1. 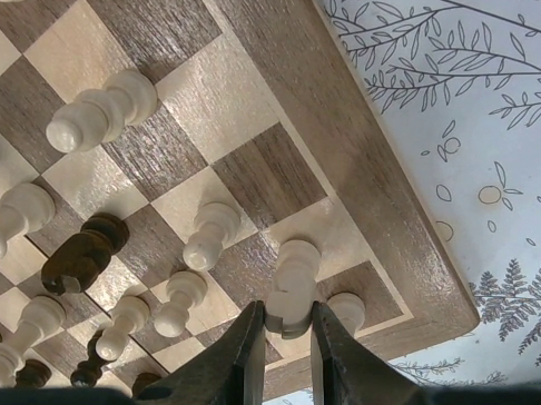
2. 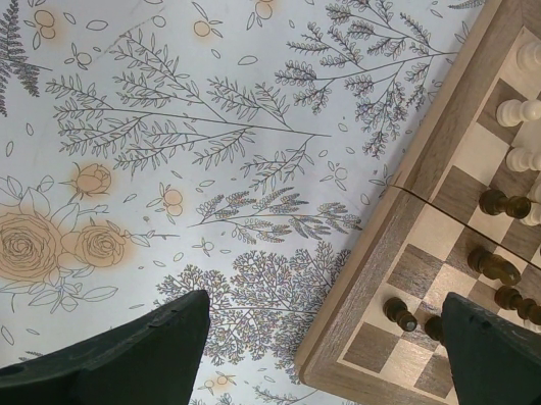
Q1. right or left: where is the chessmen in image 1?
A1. left

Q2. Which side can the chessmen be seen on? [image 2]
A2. right

